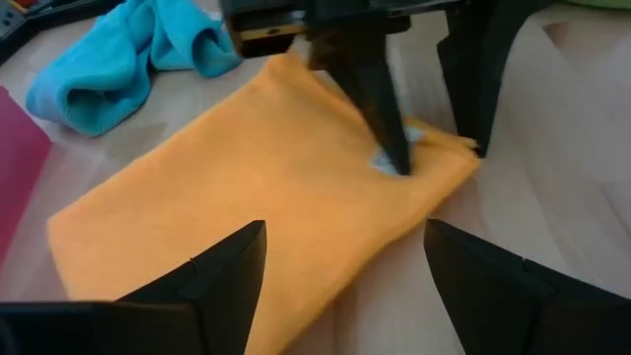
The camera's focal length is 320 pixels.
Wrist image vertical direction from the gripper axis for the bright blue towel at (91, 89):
up
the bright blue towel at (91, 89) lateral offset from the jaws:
left 198 millimetres
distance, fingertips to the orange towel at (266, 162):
100 millimetres
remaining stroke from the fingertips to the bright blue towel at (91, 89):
173 millimetres
